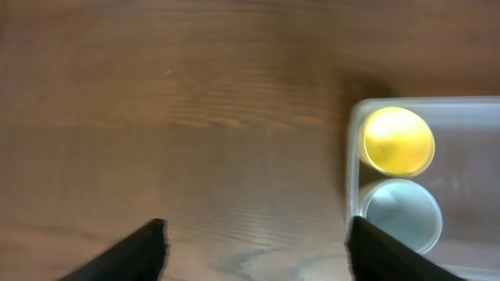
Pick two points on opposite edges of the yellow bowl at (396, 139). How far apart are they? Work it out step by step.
Physical size ≈ 7.6 cm
Opposite edges: (392, 175), (402, 108)
Apparent size = √((402 − 392)² + (175 − 108)²) = 68 px
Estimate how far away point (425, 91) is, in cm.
36.9
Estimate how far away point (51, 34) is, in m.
0.490
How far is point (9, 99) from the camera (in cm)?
49.1
